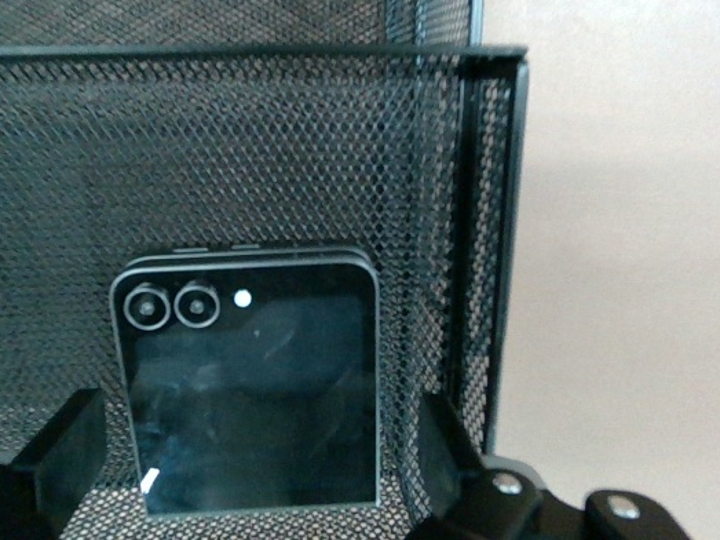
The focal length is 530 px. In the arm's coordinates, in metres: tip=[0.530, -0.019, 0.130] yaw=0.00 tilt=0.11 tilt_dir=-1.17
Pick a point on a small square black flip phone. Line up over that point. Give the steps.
Small square black flip phone: pixel (245, 383)
Spot straight below the gripper: (267, 405)
Gap right in the image ≈ -0.005 m
Gap up in the image ≈ 0.014 m
Image right, in the arm's axes = (cos(yaw), sin(yaw)) = (cos(0.00), sin(0.00)) = (1.000, 0.000)
Image up, in the arm's axes = (-sin(yaw), cos(yaw)) = (0.000, 1.000)
Move = gap right × image right + gap up × image up = -0.005 × (1.000, 0.000) + 0.014 × (0.000, 1.000) = (-0.005, 0.014) m
Target = tip + move = (0.530, -0.019) + (-0.005, 0.014) = (0.525, -0.005) m
Length of the move = √((-0.005)² + 0.014²) = 0.015 m
Lined up before the move (within 0.02 m)? 0.015 < 0.02, so yes
